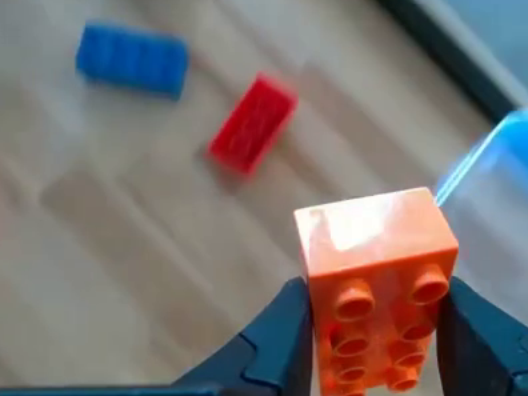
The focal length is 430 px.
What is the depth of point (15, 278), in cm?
26.9
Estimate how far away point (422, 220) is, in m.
0.09
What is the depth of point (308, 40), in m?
0.32
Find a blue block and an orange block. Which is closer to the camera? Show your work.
Blue block: pixel (131, 58), depth ~ 27.9 cm
Orange block: pixel (380, 247), depth ~ 8.7 cm
Compare the depths: 8.7 < 27.9
Answer: orange block
